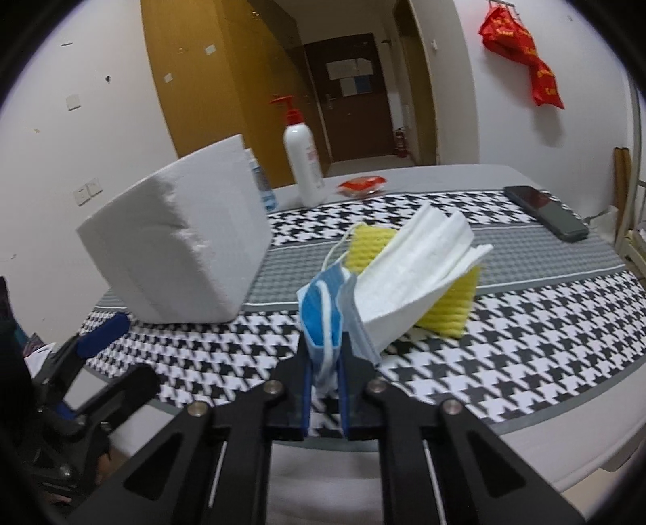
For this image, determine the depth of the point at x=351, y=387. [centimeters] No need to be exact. 8 centimeters.
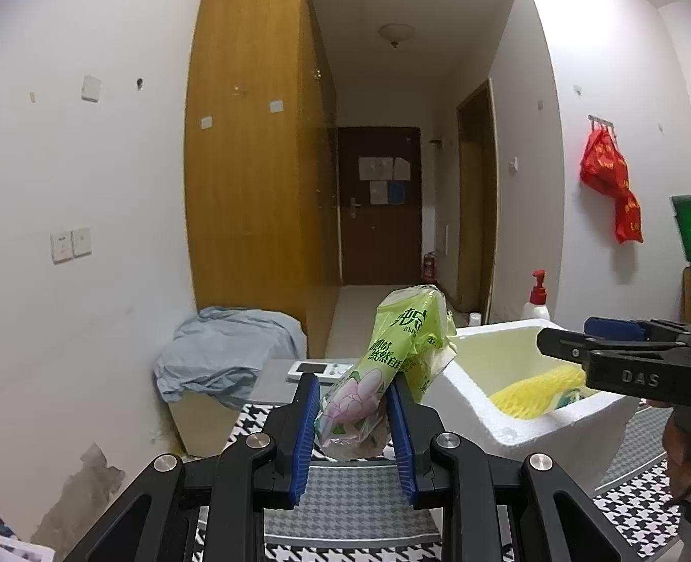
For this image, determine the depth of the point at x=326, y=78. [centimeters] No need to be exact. 241 centimeters.
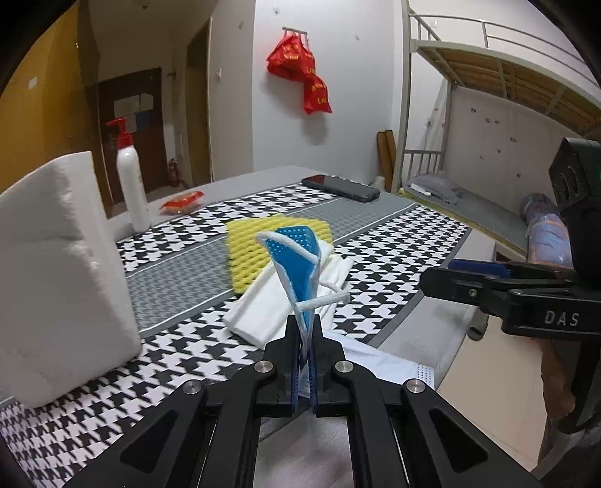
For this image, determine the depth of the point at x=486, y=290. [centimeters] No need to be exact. 9 centimeters.
